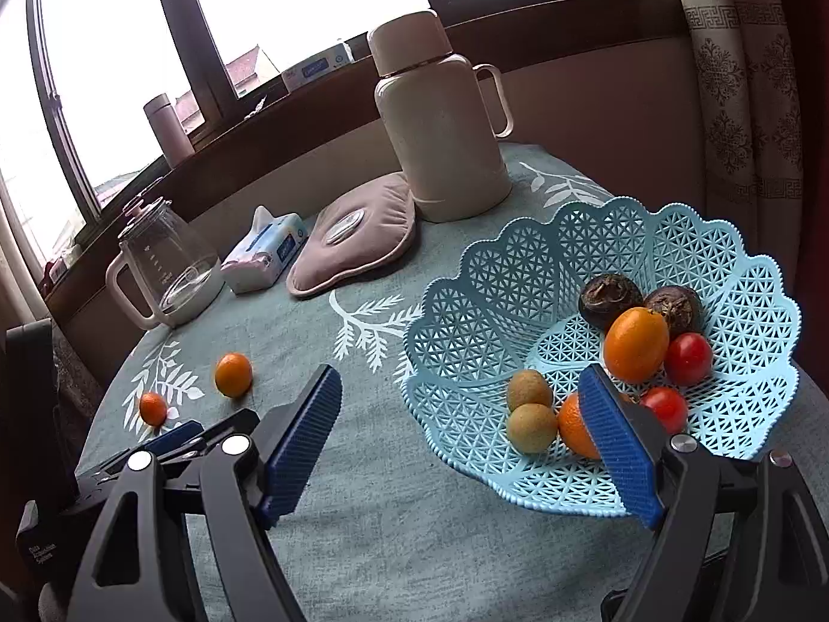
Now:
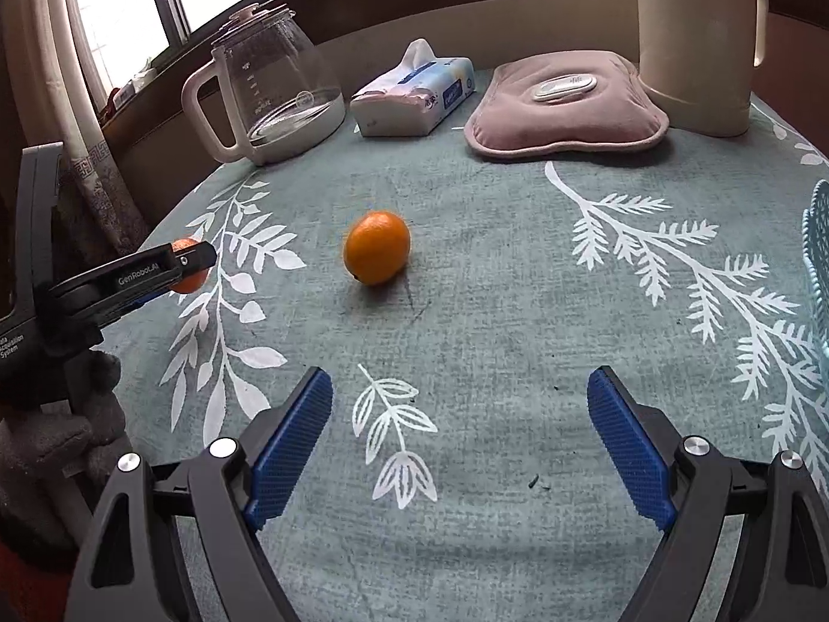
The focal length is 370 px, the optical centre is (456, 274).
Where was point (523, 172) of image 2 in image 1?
[317, 303]
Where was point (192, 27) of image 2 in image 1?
[101, 204]
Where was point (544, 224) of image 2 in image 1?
[322, 338]
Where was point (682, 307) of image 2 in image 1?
[391, 369]
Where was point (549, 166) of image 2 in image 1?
[332, 293]
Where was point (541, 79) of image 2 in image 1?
[332, 223]
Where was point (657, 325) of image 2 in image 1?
[372, 384]
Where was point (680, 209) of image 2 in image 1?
[409, 298]
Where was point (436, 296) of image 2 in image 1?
[265, 396]
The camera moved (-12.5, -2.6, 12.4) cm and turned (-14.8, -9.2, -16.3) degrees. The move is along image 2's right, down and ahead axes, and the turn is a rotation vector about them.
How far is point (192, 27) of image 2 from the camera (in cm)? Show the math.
Same point in image 1: (101, 204)
Lens distortion: too large to triangulate
Estimated depth ≈ 57.9 cm
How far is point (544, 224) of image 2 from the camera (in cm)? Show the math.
Same point in image 1: (322, 338)
Lens distortion: too large to triangulate
Estimated depth ≈ 22.1 cm
